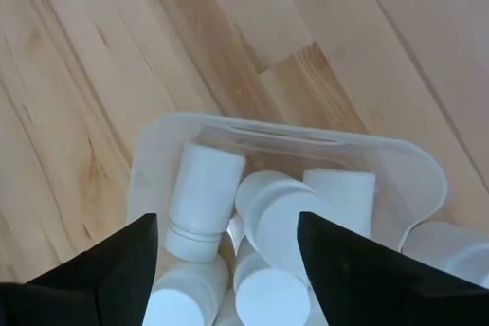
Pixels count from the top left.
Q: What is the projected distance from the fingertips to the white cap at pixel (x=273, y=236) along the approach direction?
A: about 1.8 cm
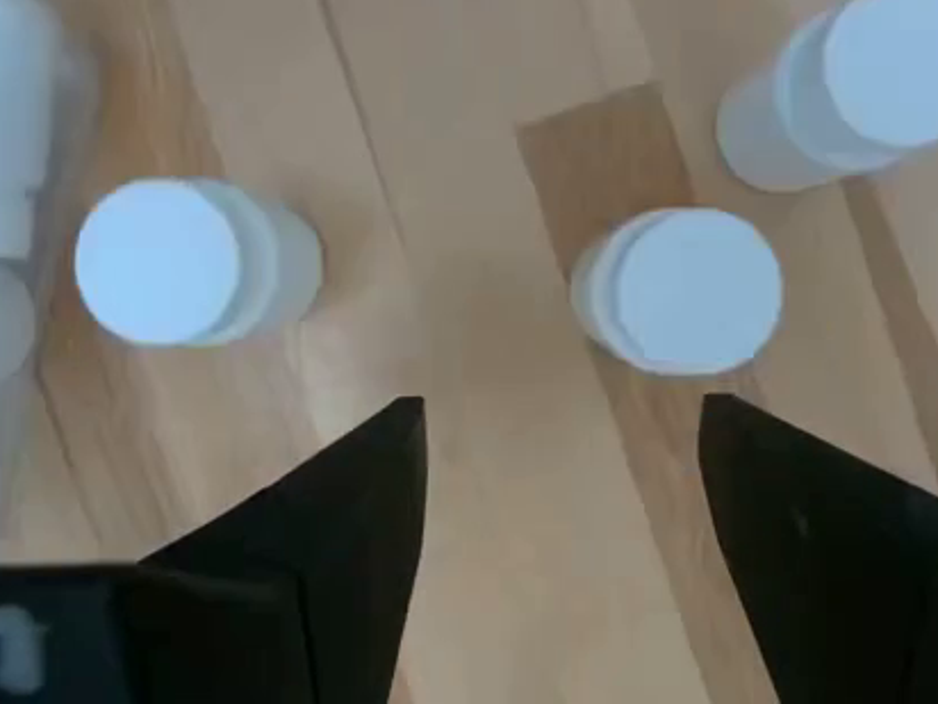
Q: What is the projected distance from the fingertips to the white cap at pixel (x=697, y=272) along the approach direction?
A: about 5.3 cm
